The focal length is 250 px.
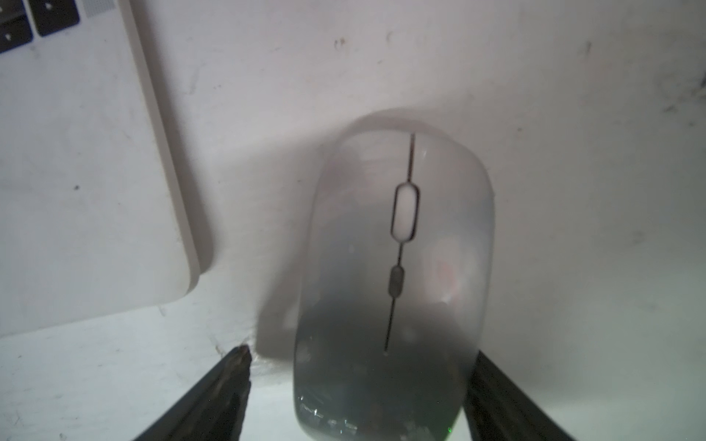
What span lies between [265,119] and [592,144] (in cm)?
10.7

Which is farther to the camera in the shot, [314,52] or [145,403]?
[145,403]

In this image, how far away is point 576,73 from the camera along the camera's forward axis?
0.251 feet

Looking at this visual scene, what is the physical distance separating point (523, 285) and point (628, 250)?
0.04m

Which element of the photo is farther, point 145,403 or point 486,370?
point 145,403

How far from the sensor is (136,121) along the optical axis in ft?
0.28

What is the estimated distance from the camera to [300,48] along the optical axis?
0.08 meters

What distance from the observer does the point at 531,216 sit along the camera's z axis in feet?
0.27

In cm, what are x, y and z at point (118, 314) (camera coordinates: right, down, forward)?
(-9.2, 3.5, 9.7)

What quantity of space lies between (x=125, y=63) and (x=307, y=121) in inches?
2.48

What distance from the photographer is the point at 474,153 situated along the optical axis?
0.264 feet

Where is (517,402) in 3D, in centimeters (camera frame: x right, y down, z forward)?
(4.4, 4.6, 6.7)

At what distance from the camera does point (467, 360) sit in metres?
0.07

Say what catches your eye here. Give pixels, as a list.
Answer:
- silver-grey wireless mouse [401,247]

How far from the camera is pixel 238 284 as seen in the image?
93mm

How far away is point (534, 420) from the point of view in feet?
0.20

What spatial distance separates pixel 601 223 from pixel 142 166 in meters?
0.16
